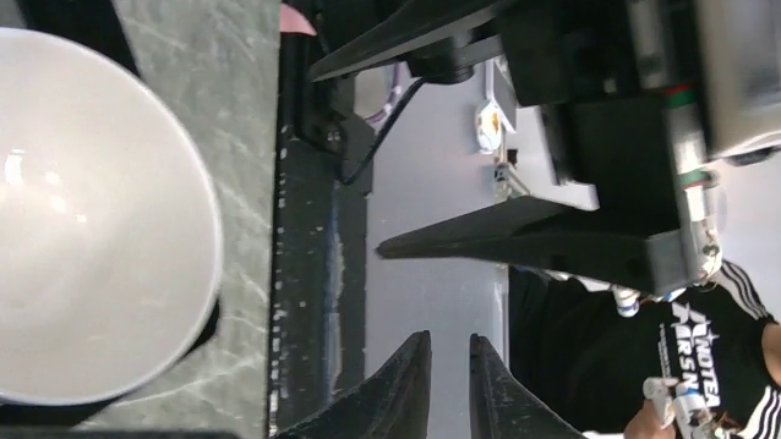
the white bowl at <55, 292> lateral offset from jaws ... Left by 7 inches.
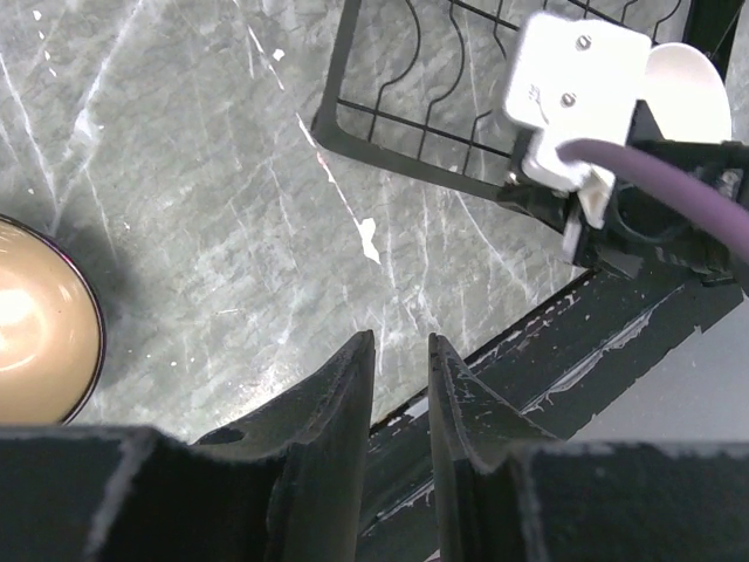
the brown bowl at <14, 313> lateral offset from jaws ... Left by 9 inches.
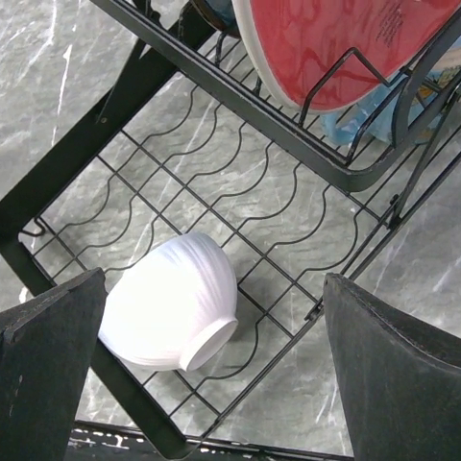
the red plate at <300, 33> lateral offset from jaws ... Right by 1 inch.
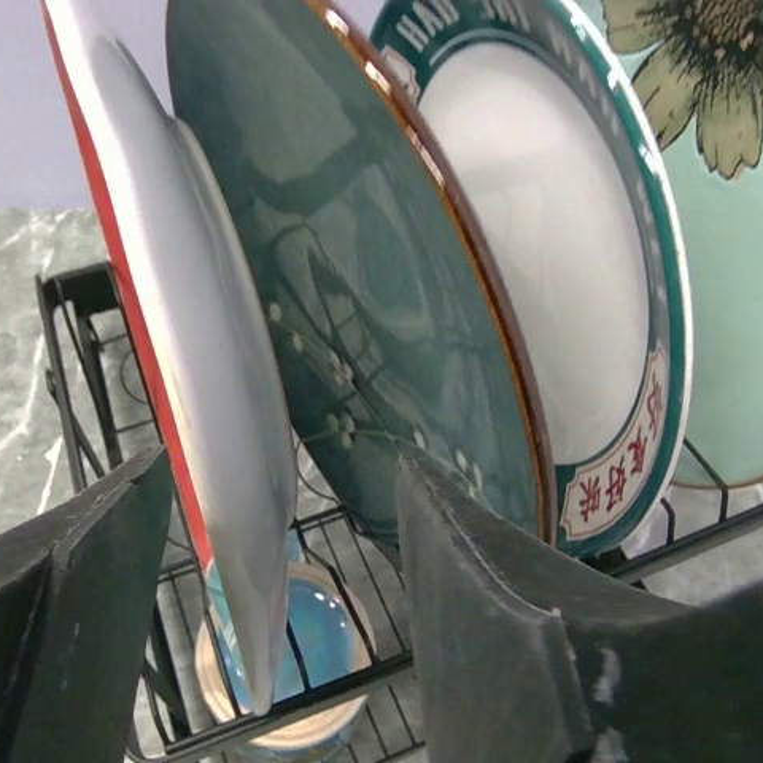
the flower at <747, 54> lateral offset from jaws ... Right by 5 inches.
